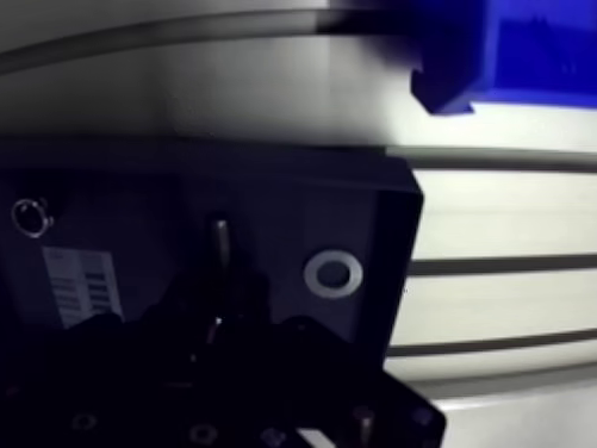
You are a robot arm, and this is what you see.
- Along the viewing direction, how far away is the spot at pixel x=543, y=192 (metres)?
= 0.170
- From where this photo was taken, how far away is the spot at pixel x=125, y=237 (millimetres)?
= 178
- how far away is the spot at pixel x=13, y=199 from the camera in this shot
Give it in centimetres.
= 17.1
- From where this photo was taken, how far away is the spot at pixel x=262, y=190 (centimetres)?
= 16.7
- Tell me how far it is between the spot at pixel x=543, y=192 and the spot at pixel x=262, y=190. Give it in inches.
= 4.5
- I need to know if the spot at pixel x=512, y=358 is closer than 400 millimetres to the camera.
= Yes
